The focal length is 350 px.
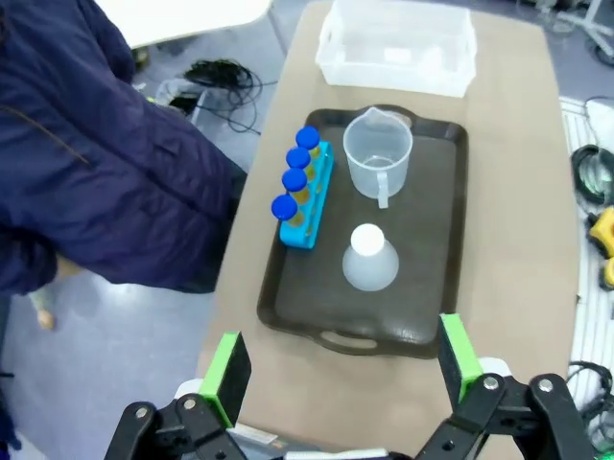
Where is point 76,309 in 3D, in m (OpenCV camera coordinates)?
(-1.375, 0.435, 1.707)

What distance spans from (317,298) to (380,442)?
0.244 metres

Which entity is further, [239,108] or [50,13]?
[239,108]

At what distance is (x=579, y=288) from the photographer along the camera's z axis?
55.6cm

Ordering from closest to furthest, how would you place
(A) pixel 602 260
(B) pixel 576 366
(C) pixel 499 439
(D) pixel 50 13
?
1. (D) pixel 50 13
2. (C) pixel 499 439
3. (B) pixel 576 366
4. (A) pixel 602 260

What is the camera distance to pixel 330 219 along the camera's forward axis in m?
0.561

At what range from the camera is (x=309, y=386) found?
0.492 metres

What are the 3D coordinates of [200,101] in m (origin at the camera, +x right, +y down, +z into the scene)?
(-0.591, -0.728, 1.730)

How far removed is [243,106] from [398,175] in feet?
5.218

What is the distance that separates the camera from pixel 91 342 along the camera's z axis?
161.2 centimetres

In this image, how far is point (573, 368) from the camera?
512 mm

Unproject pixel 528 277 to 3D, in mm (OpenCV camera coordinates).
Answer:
(346, 66, 474)

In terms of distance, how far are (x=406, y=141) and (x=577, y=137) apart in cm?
52.7

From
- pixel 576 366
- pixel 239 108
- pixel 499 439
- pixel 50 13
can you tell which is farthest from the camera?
pixel 239 108

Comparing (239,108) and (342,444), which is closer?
(342,444)

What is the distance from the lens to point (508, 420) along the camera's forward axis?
8.2 cm

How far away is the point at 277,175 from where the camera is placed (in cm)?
61.0

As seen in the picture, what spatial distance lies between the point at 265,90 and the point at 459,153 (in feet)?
5.164

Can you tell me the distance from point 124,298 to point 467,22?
187.0 centimetres

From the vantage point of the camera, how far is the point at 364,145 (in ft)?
1.802

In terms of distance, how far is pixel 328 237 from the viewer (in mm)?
552

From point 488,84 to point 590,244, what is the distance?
407 millimetres

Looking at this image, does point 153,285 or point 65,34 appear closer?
point 65,34
